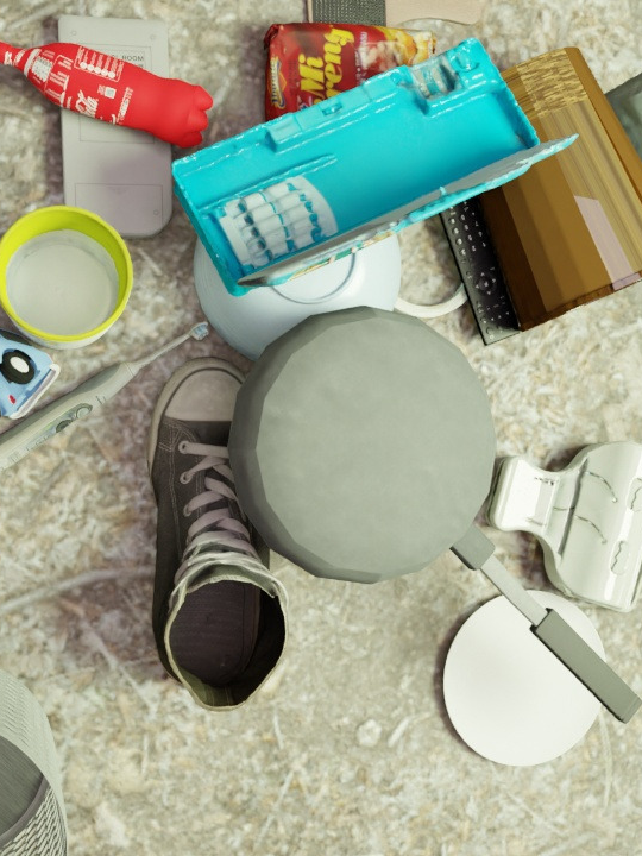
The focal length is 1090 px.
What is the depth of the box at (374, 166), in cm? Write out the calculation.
Edges: (195, 233), (513, 95)
Real size ≈ 21.7 cm
Size in the image = √((513 - 195)² + (233 - 95)²) = 347 px
Depth = focal length · real size / size in the image = 1090 · 21.7 / 347 = 68.2 cm
